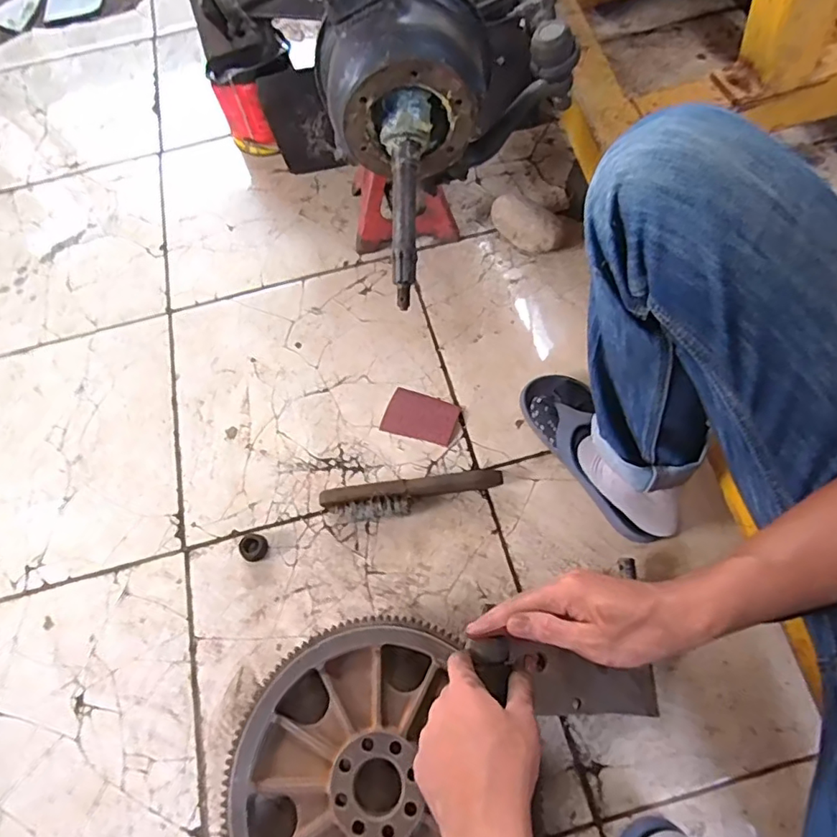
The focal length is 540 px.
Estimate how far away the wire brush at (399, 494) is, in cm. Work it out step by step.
Opposite edges: (322, 507), (503, 484)
Real size across the view: about 24.1 cm
Apparent size = sqrt((503 - 322)^2 + (507 - 484)^2) = 182 px
Depth = focal length * real size / apparent size = 540 * 24.1 / 182 = 71.5 cm
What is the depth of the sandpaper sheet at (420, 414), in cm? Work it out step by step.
Opposite edges: (386, 407), (458, 429)
Real size across the view: about 10.9 cm
Apparent size = sqrt((458 - 386)^2 + (429 - 407)^2) = 75 px
Depth = focal length * real size / apparent size = 540 * 10.9 / 75 = 78.5 cm
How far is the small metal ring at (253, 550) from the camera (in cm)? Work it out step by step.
Opposite edges: (238, 547), (269, 547)
Real size across the view: about 4.1 cm
Apparent size = 269 - 238 = 31 px
Depth = focal length * real size / apparent size = 540 * 4.1 / 31 = 71.4 cm
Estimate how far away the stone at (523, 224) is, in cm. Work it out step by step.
Opposite edges: (490, 209), (563, 244)
Real size across the view: about 13.1 cm
Apparent size = sqrt((563 - 490)^2 + (244 - 209)^2) = 81 px
Depth = focal length * real size / apparent size = 540 * 13.1 / 81 = 87.3 cm
